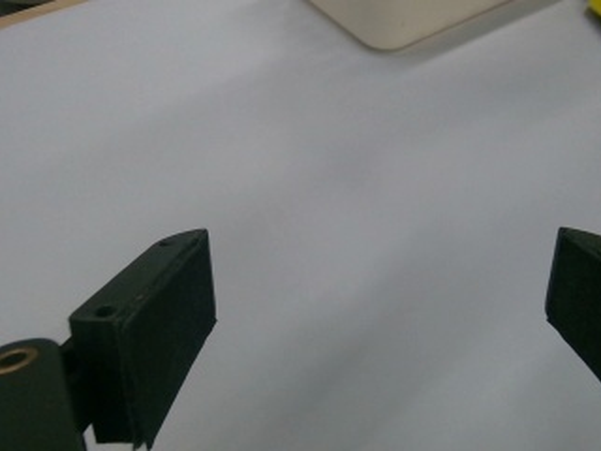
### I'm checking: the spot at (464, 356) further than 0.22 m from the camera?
No

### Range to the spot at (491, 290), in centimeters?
~16.6 cm

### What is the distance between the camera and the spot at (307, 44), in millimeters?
~283 mm

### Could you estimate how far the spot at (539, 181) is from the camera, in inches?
~7.7 in

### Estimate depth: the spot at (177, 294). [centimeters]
~8.2 cm

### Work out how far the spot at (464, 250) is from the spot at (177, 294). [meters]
~0.138 m

